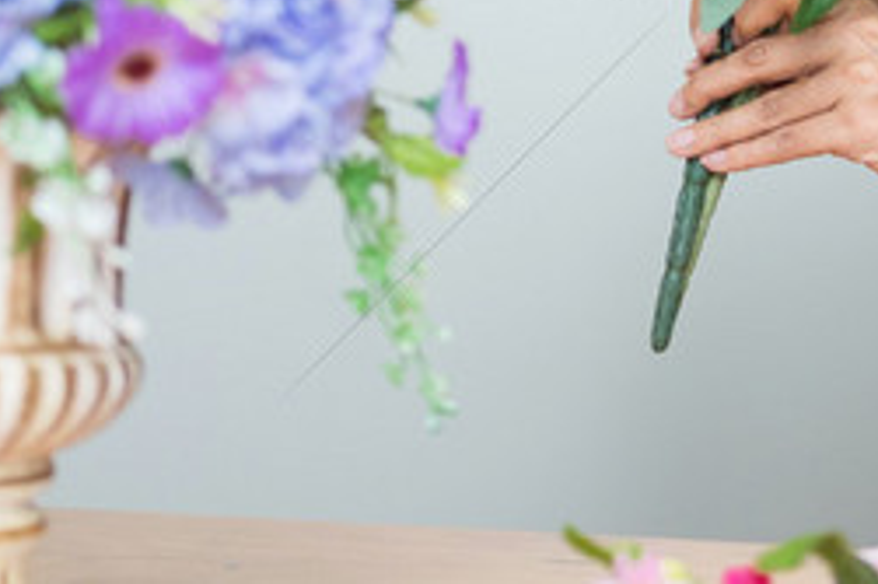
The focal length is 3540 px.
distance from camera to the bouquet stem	5.7 feet.
